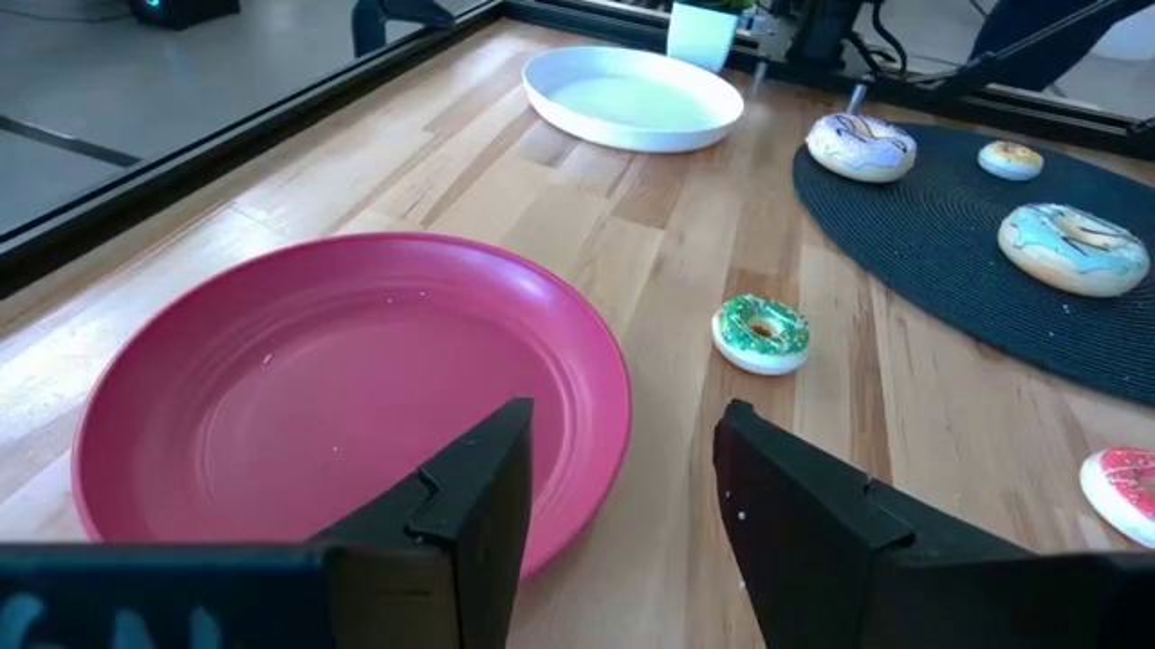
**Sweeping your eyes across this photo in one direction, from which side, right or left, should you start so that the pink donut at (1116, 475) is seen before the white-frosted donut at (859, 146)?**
Right.

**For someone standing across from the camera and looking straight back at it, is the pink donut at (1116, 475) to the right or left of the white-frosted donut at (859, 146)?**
Left.

